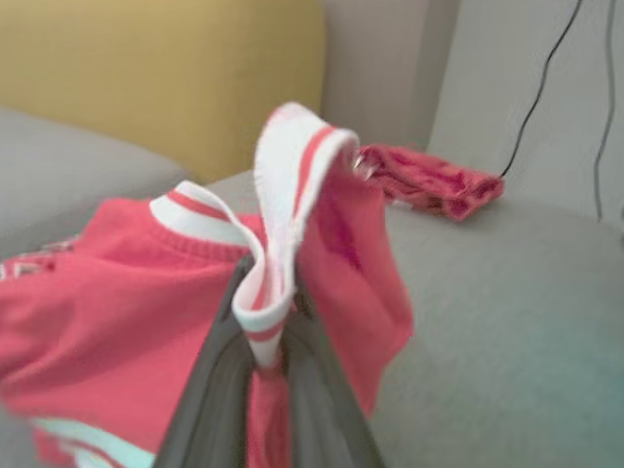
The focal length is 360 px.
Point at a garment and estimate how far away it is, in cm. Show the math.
Location: (440, 188)
Edge pixels: (420, 210), (435, 156)
Apparent span = sqrt((435 - 420)^2 + (210 - 156)^2) = 56 px
True span ≈ 5.8 cm
Distance = focal length * true span / apparent span = 360 * 5.8 / 56 = 37.3 cm
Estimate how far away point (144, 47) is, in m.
0.681
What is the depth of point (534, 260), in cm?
33.0
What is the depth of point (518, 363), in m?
0.220
